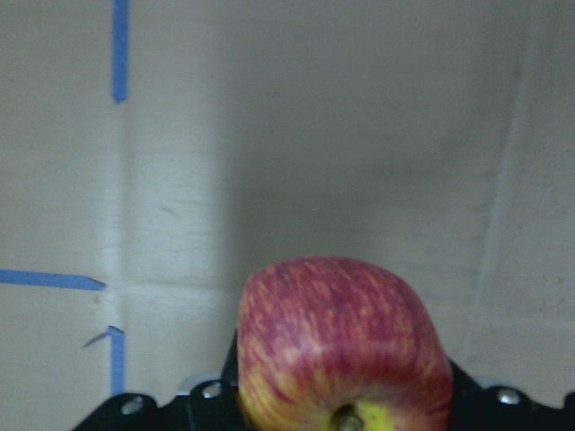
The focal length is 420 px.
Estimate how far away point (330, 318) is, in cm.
10.7
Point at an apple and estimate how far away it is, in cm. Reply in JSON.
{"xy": [340, 352], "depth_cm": 10.2}
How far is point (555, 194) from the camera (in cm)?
24.2
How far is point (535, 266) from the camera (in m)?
0.252
